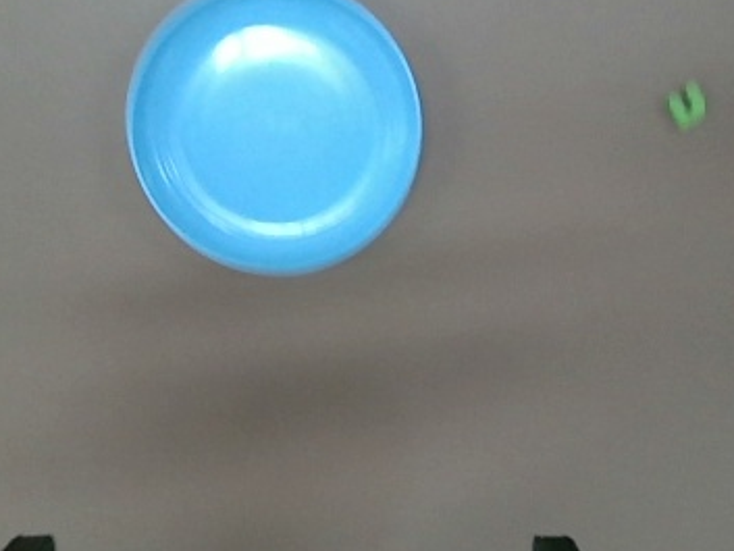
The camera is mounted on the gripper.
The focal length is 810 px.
Depth reading at the blue plate @ [275, 125]? A rough figure will do.
56 centimetres or so.
Let me check the distance from the blue plate @ [275, 125] to pixel [687, 487]. A rough figure will do.
They're about 43 centimetres apart.
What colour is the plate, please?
The plate is blue.
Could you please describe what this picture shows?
A round, shiny plate and a small U-shaped object rest on a plain greyish-brown surface, with two dark gripper tips just visible at the bottom edge.
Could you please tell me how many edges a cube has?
Twelve edges
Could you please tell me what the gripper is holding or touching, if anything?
Nothing
